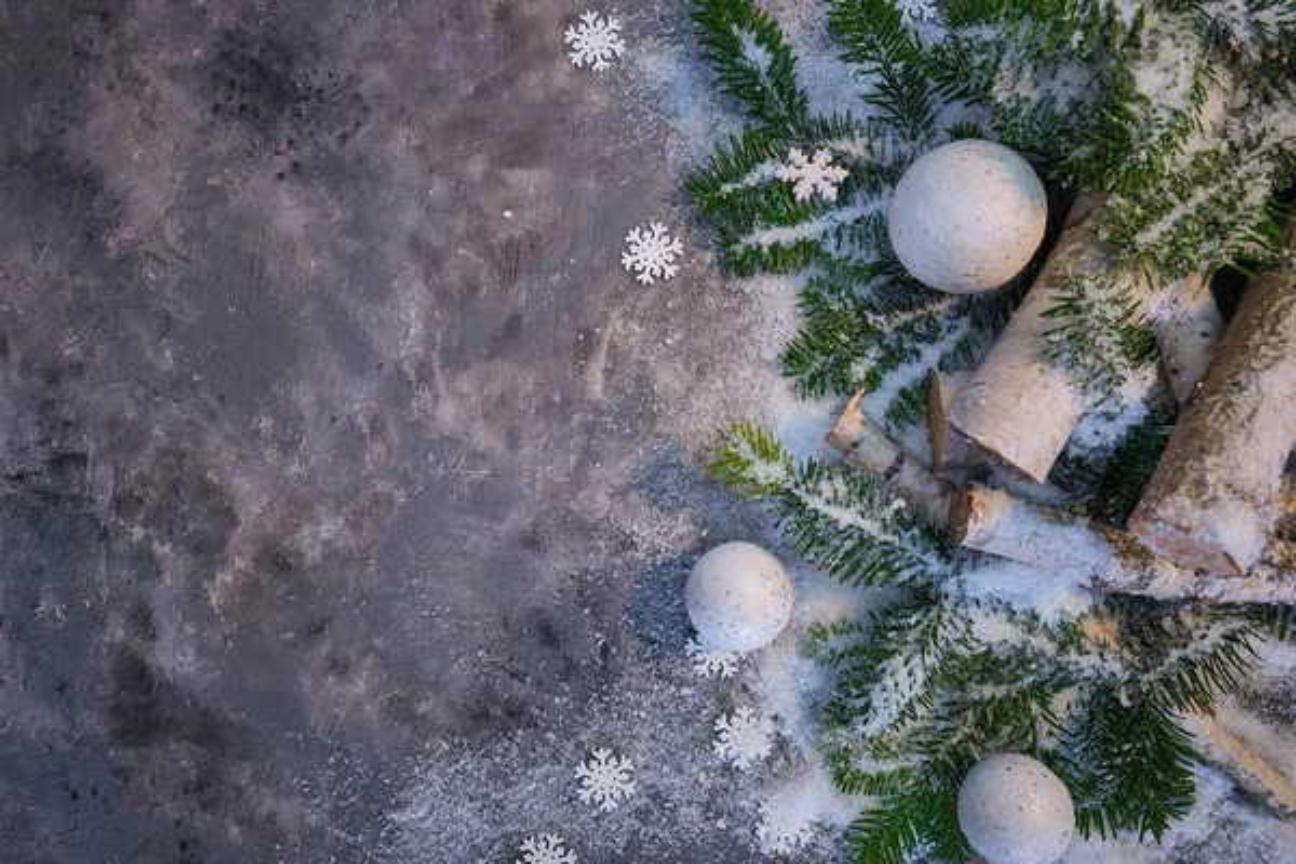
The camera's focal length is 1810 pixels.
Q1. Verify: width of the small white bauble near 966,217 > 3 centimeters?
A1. yes

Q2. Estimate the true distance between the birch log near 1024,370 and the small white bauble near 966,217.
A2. approx. 6.3 centimeters

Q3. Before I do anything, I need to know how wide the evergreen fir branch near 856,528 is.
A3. approx. 4.3 centimeters

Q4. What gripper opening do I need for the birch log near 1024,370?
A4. approx. 3.9 centimeters

